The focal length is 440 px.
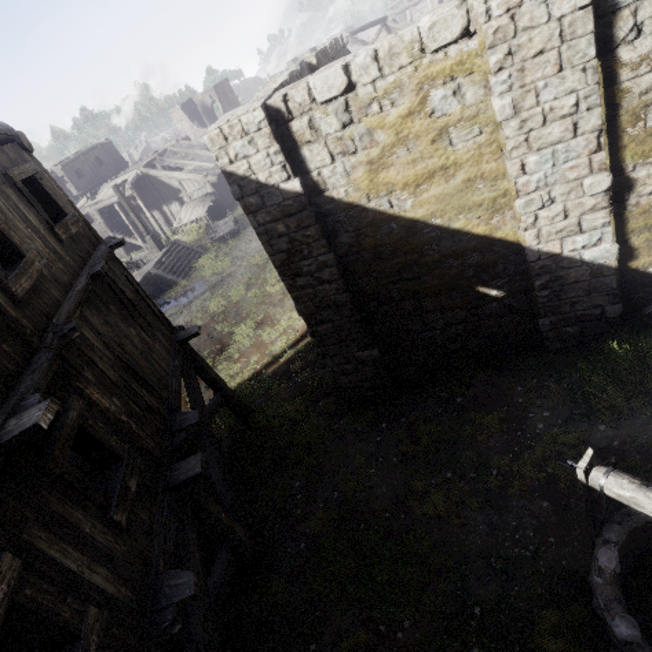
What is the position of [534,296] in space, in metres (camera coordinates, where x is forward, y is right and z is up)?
(8.84, 3.94, 0.58)

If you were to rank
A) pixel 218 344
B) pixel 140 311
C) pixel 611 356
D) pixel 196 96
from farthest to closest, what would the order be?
pixel 196 96
pixel 218 344
pixel 140 311
pixel 611 356

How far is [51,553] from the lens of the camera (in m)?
4.31

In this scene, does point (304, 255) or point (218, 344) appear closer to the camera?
point (304, 255)

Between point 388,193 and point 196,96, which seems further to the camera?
point 196,96

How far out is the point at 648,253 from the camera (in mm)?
8307

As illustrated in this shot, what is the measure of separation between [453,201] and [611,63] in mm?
2756

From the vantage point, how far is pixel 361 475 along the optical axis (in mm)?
9835

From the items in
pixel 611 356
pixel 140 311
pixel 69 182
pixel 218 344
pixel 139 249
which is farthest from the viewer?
pixel 69 182

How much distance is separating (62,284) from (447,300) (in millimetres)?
7417

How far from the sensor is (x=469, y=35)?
665 cm

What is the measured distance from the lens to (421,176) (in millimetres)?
7994

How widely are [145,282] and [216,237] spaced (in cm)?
591

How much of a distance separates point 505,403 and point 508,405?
129mm

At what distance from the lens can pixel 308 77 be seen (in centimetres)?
767

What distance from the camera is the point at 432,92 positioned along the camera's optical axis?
7.18m

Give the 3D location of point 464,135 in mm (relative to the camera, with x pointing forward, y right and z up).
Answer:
(7511, 2244, 3154)

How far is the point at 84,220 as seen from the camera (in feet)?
30.0

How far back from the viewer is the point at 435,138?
756 centimetres

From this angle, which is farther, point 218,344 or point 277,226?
point 218,344

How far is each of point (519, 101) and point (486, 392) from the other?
18.5 feet

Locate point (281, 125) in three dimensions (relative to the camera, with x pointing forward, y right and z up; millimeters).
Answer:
(7832, -828, 3590)

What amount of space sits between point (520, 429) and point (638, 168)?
4.78 m
